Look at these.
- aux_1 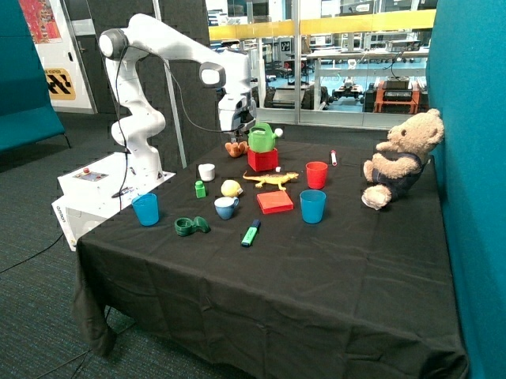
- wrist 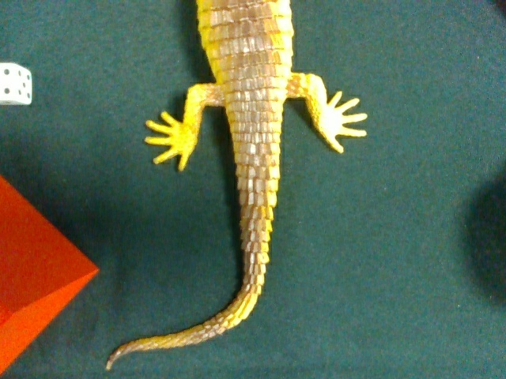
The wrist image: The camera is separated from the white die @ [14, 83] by 21.7 centimeters.
